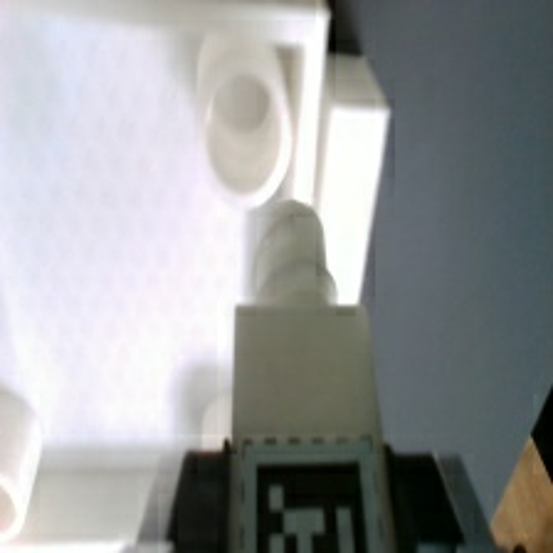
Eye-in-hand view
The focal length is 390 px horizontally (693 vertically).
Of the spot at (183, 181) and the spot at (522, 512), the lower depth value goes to the spot at (183, 181).
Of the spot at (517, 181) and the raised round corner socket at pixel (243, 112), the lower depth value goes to the raised round corner socket at pixel (243, 112).
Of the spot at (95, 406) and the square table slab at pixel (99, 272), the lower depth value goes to the square table slab at pixel (99, 272).
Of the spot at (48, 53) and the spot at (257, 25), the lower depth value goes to the spot at (257, 25).
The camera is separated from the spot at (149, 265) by seven inches.
